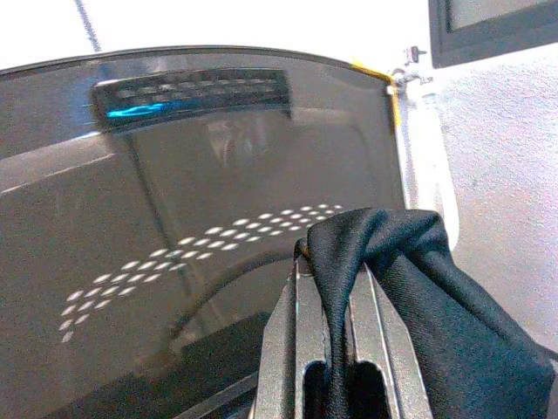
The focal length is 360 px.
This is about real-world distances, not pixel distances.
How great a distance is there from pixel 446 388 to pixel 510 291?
667 mm

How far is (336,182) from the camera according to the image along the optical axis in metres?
0.371

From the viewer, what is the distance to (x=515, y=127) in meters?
0.571

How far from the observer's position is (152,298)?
0.283 meters

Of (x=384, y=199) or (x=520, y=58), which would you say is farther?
(x=520, y=58)

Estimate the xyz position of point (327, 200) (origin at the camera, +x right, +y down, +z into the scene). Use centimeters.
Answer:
(4.5, -0.8, 36.6)

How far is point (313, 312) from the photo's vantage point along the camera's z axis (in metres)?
0.079

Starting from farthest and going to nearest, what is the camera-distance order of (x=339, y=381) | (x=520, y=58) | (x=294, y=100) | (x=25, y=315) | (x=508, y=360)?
1. (x=520, y=58)
2. (x=294, y=100)
3. (x=25, y=315)
4. (x=508, y=360)
5. (x=339, y=381)

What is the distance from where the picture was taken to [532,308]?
2.009 ft

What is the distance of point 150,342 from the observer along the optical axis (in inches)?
11.29

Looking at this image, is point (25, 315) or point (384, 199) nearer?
point (25, 315)

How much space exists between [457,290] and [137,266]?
233 mm

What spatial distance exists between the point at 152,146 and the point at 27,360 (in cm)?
17.1

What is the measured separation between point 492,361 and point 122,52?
0.279 meters

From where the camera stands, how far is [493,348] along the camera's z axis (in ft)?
0.335

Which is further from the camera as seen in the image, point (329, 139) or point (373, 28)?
point (373, 28)

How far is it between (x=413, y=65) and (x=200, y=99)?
0.509m

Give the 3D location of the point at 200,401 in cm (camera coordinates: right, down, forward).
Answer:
(-7.4, 17.3, 31.8)

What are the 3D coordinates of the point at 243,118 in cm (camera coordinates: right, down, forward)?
(-3.4, -7.7, 30.7)

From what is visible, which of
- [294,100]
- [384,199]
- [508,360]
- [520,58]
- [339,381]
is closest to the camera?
[339,381]

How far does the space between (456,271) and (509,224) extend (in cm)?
59.7

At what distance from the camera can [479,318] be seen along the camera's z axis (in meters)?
0.110

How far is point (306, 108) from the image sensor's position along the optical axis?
34.3cm
